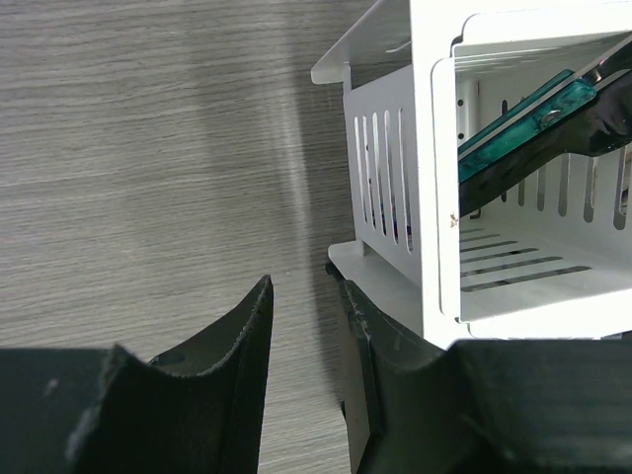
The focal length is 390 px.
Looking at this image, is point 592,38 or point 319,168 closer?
point 592,38

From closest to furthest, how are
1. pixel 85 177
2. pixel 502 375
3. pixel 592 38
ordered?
pixel 502 375 < pixel 592 38 < pixel 85 177

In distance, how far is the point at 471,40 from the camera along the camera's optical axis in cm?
9.3

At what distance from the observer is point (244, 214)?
22.0cm

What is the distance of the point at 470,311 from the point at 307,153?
13.3 centimetres

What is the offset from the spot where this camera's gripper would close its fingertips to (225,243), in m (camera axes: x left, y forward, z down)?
(0.049, 0.072, -0.016)

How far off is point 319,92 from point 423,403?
0.194 metres

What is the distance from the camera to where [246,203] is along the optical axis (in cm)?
21.9

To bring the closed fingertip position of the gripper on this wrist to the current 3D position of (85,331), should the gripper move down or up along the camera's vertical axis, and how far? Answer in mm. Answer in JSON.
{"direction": "down", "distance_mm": 34}

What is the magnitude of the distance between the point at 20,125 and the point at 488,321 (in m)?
0.226

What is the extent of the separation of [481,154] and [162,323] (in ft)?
0.623

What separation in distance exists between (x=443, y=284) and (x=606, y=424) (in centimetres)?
7.9

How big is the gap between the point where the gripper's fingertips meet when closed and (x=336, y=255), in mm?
83

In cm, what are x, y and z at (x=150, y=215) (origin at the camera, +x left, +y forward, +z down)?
(9.1, 21.1, -1.3)

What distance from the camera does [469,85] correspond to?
204 millimetres

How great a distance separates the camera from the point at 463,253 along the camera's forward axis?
170mm

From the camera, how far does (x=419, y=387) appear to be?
45 millimetres

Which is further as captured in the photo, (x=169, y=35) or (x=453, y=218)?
(x=169, y=35)

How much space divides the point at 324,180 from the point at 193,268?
9.0 centimetres

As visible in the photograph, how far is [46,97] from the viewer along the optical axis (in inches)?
7.43

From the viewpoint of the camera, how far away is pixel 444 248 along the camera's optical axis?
0.105 metres

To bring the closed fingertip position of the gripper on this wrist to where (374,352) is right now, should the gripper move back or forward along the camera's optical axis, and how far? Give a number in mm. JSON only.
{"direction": "back", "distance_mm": 69}

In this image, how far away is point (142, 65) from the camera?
7.63 inches

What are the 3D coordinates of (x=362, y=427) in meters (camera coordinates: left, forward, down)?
(-0.010, 0.081, 0.040)

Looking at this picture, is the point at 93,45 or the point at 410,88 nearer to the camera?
the point at 410,88

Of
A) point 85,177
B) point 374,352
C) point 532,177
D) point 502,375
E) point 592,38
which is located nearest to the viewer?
point 502,375

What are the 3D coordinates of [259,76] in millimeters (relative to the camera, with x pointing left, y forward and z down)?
(31, 205, -86)
